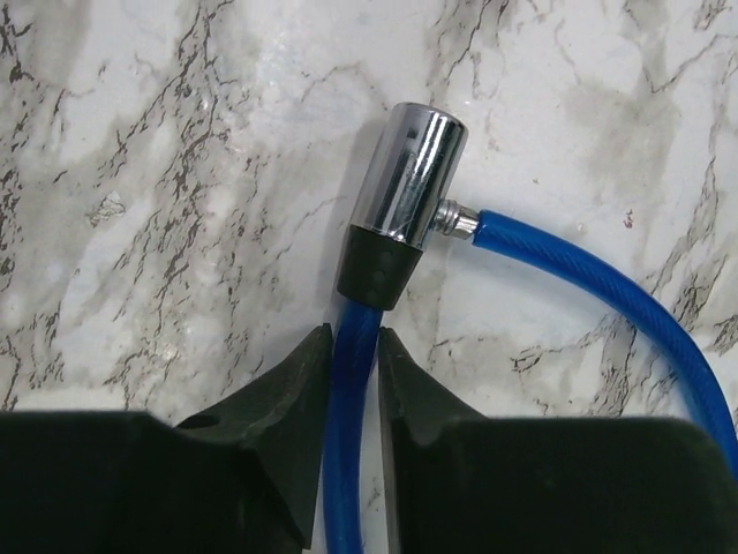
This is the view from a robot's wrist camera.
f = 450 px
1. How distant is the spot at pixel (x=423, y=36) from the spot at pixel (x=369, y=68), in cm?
2.2 centimeters
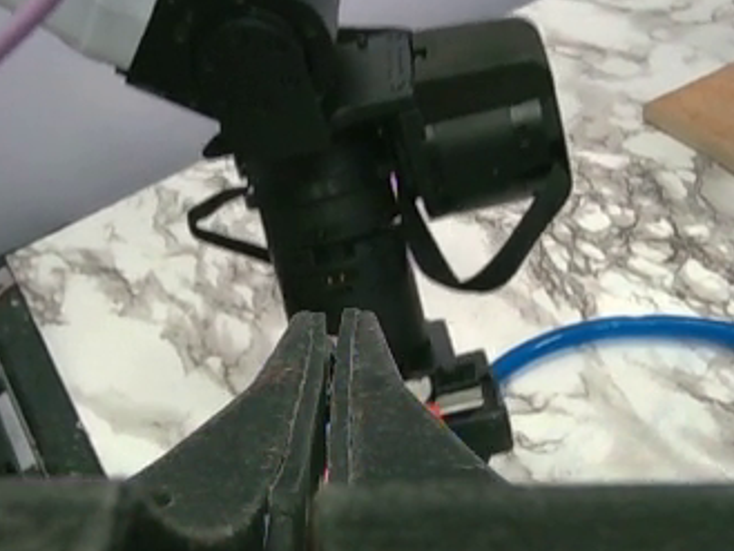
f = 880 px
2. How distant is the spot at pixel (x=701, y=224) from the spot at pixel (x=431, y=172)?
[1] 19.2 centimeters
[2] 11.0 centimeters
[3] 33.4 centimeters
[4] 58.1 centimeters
[3]
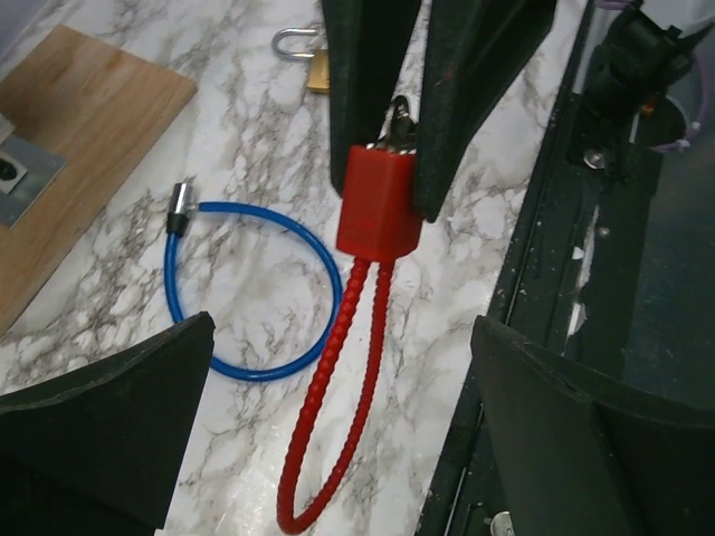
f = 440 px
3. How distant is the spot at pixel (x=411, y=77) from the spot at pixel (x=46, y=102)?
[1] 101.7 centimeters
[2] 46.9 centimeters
[2]
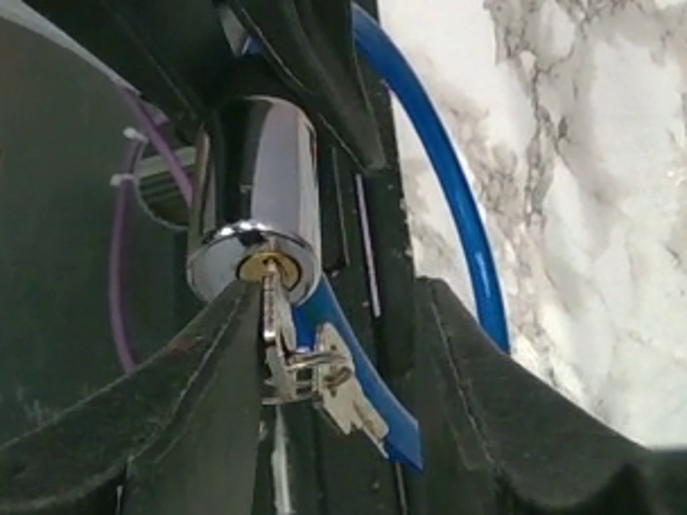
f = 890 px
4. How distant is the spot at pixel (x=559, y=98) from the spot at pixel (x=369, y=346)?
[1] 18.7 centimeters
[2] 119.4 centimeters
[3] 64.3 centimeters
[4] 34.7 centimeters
[1]
